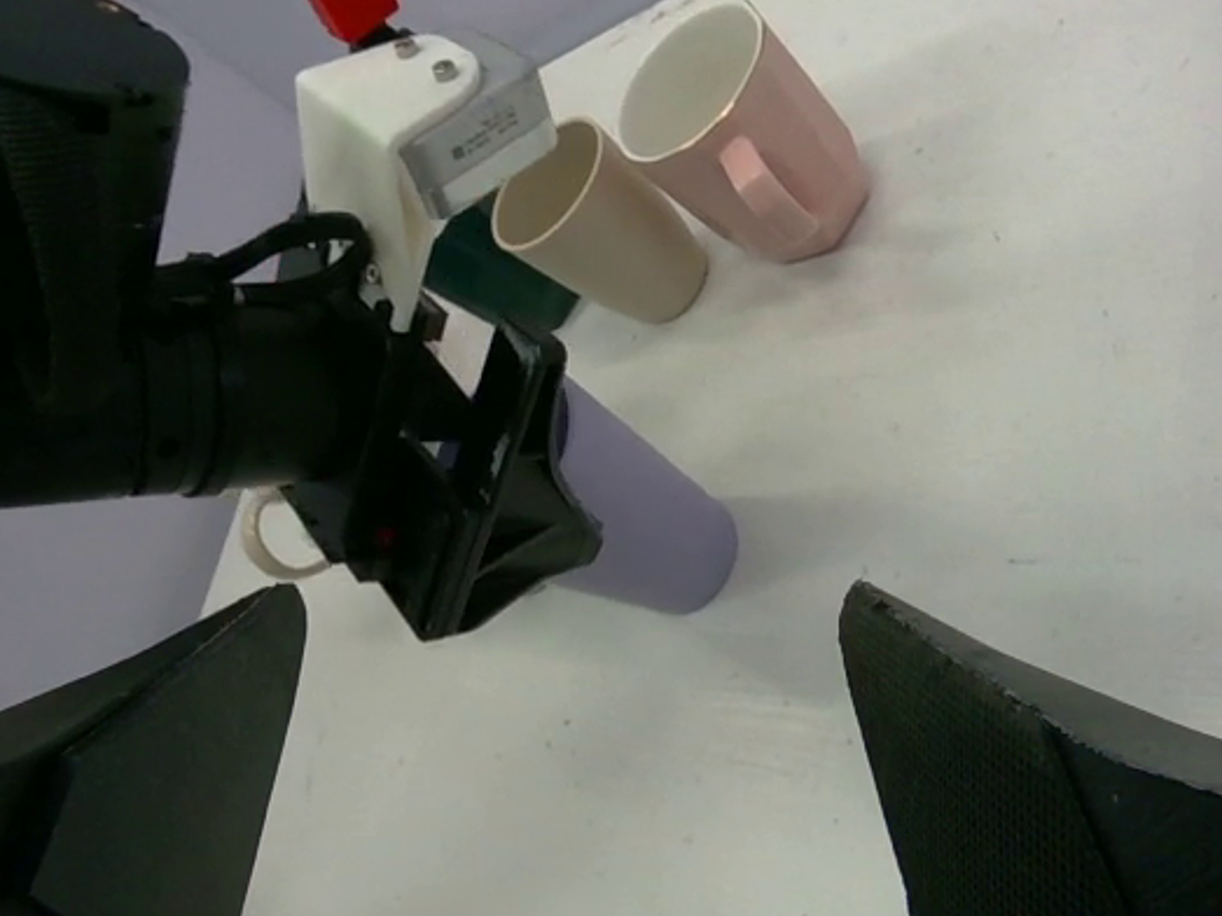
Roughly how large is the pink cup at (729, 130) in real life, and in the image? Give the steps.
Actual size ≈ 12.6 cm
Opposite edges: (660, 43), (825, 251)
Size in the image = sqrt((825 - 660)^2 + (251 - 43)^2) = 265 px
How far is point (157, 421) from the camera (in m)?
0.220
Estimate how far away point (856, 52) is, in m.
0.498
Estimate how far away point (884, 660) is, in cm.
12.7
